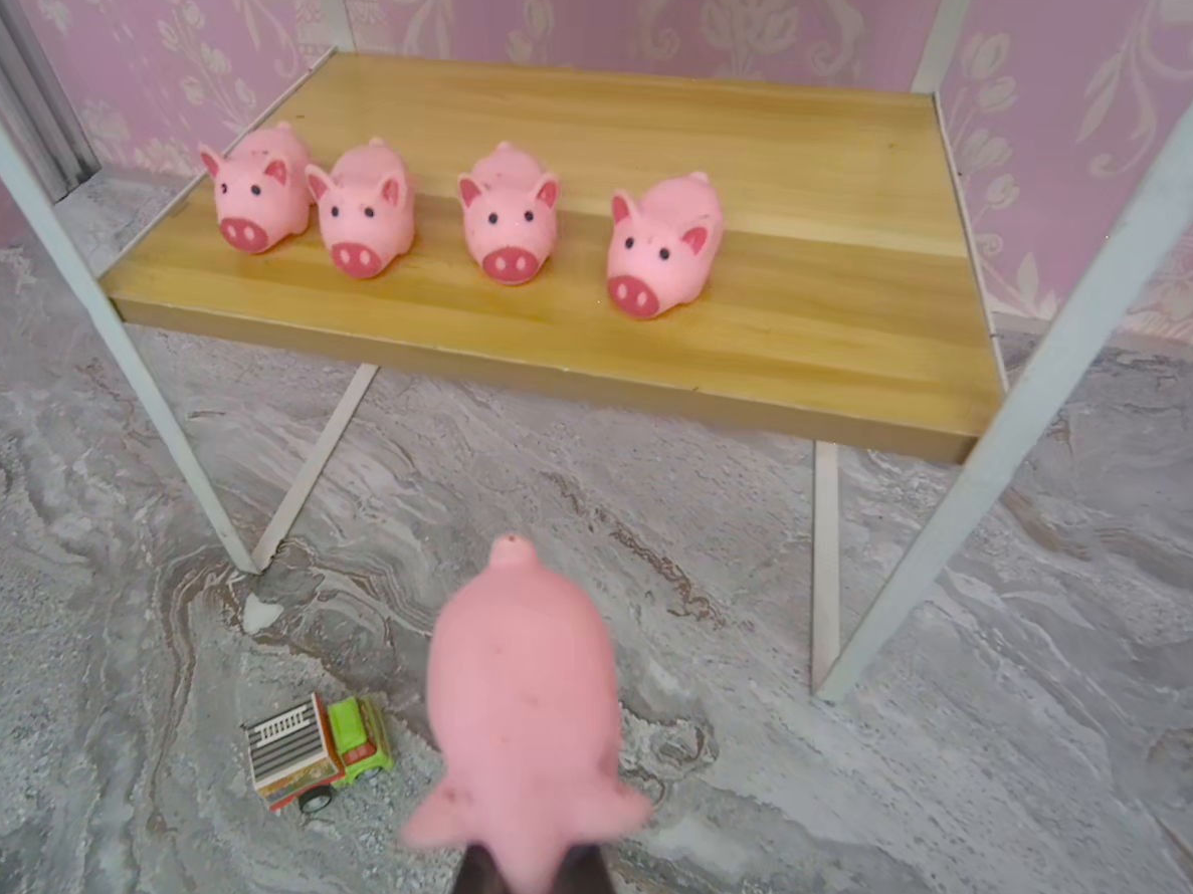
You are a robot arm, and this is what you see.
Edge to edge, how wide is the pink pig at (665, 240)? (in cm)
around 3.4 centimeters
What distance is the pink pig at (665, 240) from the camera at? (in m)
around 0.196 meters
